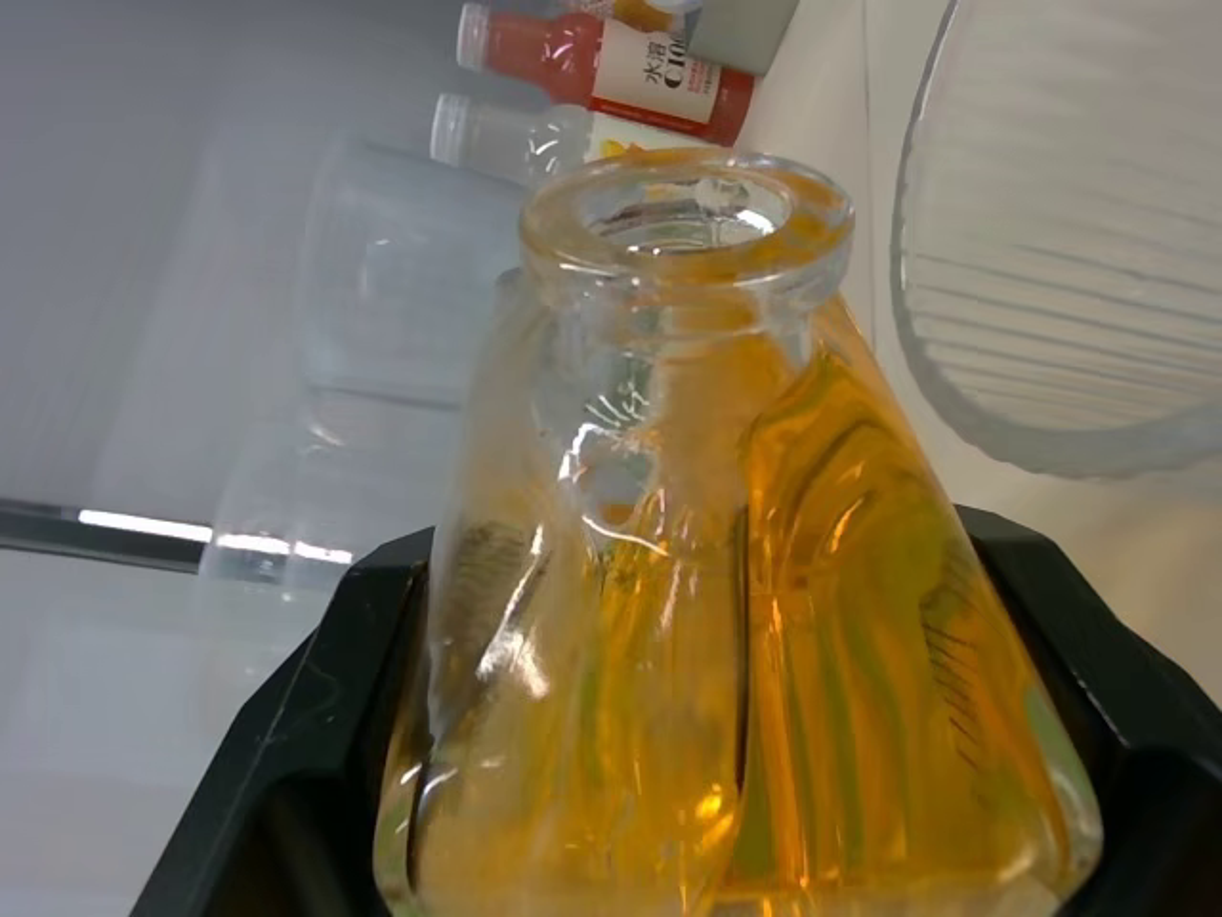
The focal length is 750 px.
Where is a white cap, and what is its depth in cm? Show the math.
Position in the image: (447, 142)
Endpoints: (444, 162), (454, 94)
Apparent size = sqrt((454 - 444)^2 + (162 - 94)^2) = 69 px
Actual size: about 4.1 cm
Distance = focal length * actual size / apparent size = 750 * 4.1 / 69 = 44.6 cm
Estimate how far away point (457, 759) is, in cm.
5.9
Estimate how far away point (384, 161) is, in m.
0.485
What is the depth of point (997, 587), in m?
0.070
